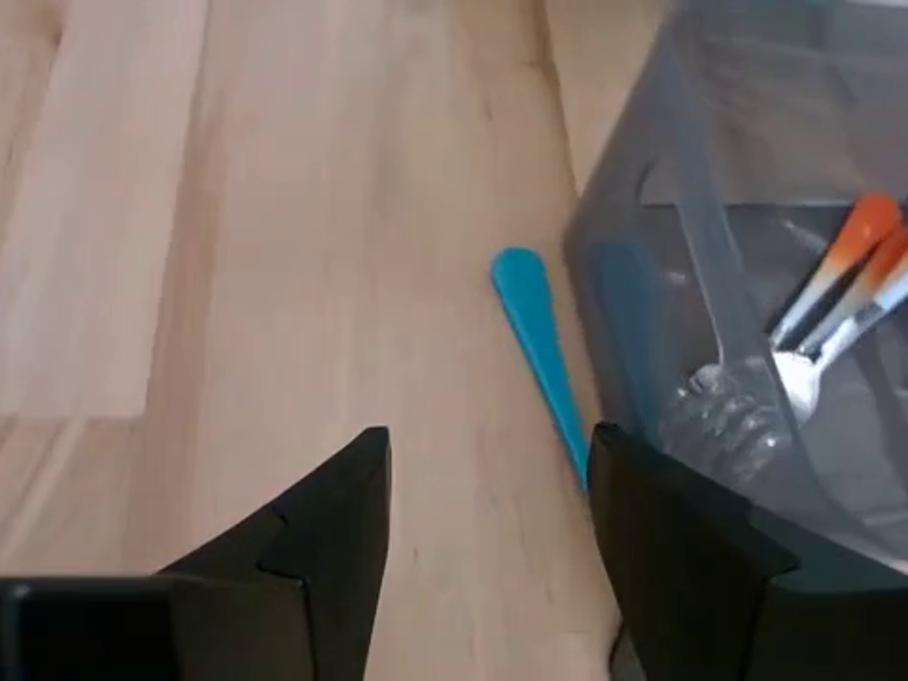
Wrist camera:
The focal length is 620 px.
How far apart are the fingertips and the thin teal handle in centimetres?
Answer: approx. 11 centimetres
